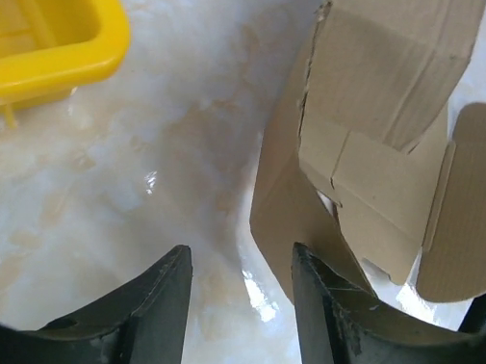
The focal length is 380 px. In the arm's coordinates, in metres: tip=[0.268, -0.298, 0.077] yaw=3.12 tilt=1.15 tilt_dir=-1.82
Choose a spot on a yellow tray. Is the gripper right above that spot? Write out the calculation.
Yellow tray: pixel (22, 39)
Spot straight below the gripper: (188, 263)
Error right in the picture ≈ -0.091 m
Error up in the picture ≈ 0.105 m
Picture right, in the arm's axes = (cos(yaw), sin(yaw)) = (cos(3.12), sin(3.12)) = (-1.000, 0.022)
Picture up, in the arm's axes = (-sin(yaw), cos(yaw)) = (-0.022, -1.000)
Move = error right * picture right + error up * picture up = -0.091 * (-1.000, 0.022) + 0.105 * (-0.022, -1.000) = (0.089, -0.107) m
New position = tip + move = (0.268, -0.298) + (0.089, -0.107) = (0.357, -0.405) m
Distance to move = sqrt(0.089^2 + (-0.107)^2) = 0.139 m
Lined up (within 0.02 m)? 0.139 >= 0.02, so no
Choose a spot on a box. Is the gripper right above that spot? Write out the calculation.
Box: pixel (458, 204)
Spot straight below the gripper: (188, 263)
Error right in the picture ≈ 0.207 m
Error up in the picture ≈ 0.050 m
Picture right, in the arm's axes = (cos(yaw), sin(yaw)) = (cos(3.12), sin(3.12)) = (-1.000, 0.022)
Picture up, in the arm's axes = (-sin(yaw), cos(yaw)) = (-0.022, -1.000)
Move = error right * picture right + error up * picture up = 0.207 * (-1.000, 0.022) + 0.050 * (-0.022, -1.000) = (-0.208, -0.045) m
New position = tip + move = (0.268, -0.298) + (-0.208, -0.045) = (0.060, -0.343) m
Distance to move = sqrt((-0.208)^2 + (-0.045)^2) = 0.213 m
Lined up (within 0.02 m)? 0.213 >= 0.02, so no
